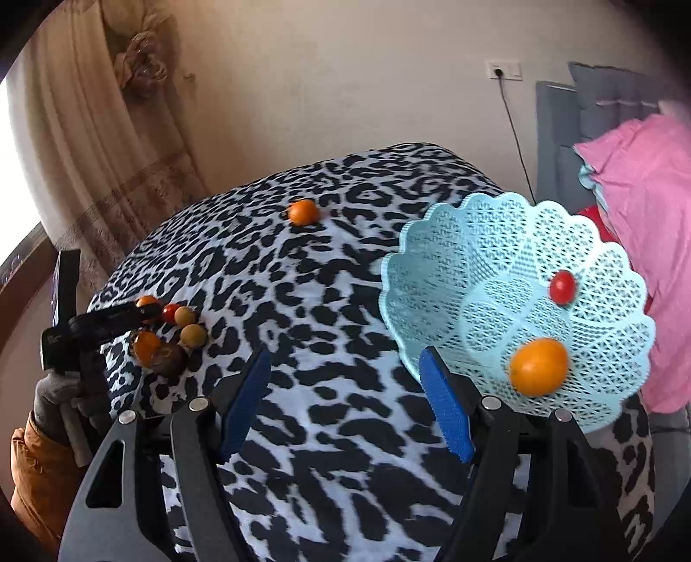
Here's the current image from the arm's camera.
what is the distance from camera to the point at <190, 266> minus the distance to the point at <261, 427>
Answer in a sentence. Compared with the point at <261, 427>, the point at <190, 266> is farther from the lens by 7.4 inches.
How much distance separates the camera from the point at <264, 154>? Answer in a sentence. By my estimate, the point at <264, 154> is 43.7 inches from the camera.
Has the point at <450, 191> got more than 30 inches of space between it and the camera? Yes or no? no
